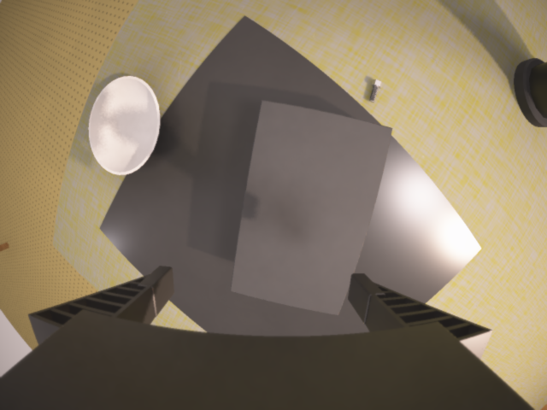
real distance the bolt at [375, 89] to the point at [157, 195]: 27 cm
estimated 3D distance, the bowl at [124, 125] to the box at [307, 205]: 24 cm
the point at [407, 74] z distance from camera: 22 cm
